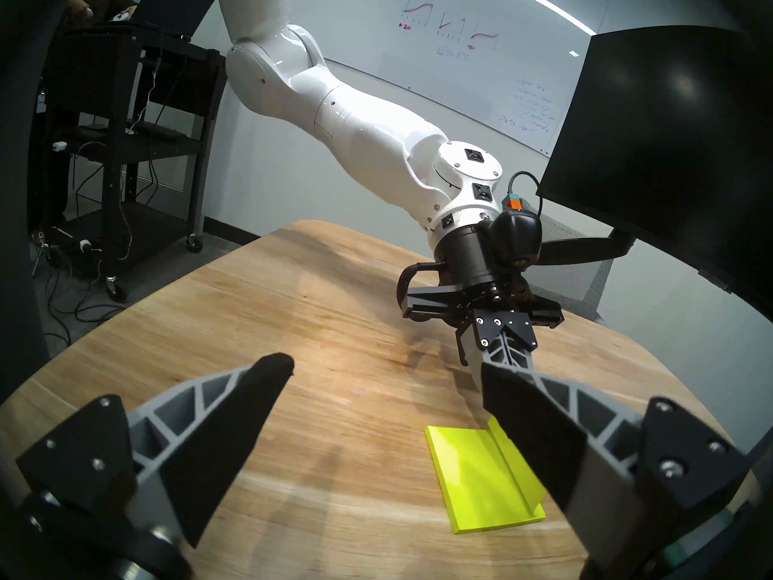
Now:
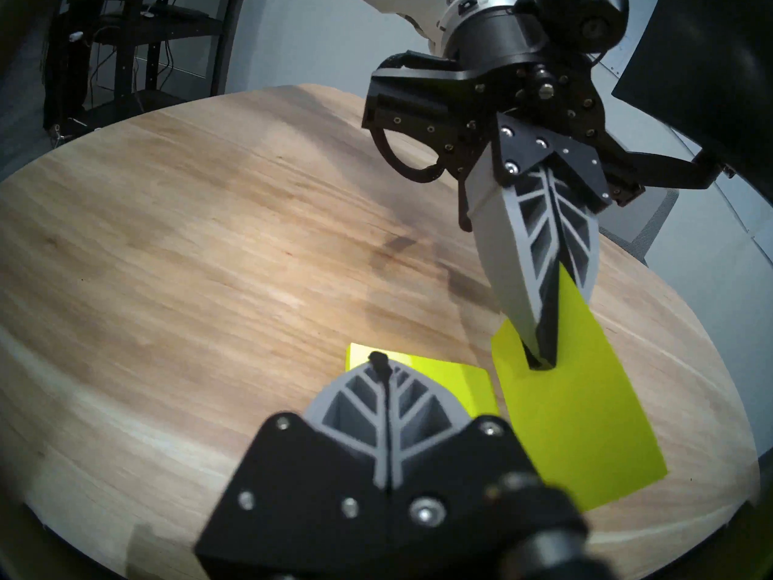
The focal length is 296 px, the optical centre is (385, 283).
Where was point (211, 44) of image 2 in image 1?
[188, 161]
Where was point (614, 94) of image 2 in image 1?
[538, 194]
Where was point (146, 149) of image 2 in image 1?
[214, 302]
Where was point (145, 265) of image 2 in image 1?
hidden
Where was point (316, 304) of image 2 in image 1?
[358, 401]
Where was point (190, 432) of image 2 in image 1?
[312, 485]
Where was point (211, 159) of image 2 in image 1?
[262, 305]
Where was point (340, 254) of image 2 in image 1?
[363, 364]
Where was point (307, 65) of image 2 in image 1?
[278, 179]
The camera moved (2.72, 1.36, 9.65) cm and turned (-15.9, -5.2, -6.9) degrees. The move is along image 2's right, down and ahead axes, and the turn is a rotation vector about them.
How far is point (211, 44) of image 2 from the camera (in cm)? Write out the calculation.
Same point in image 1: (188, 161)
Lens distortion: too large to triangulate
Depth: about 131.1 cm
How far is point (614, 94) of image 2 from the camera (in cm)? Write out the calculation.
Same point in image 1: (538, 194)
Lens distortion: too large to triangulate
Depth: about 41.0 cm
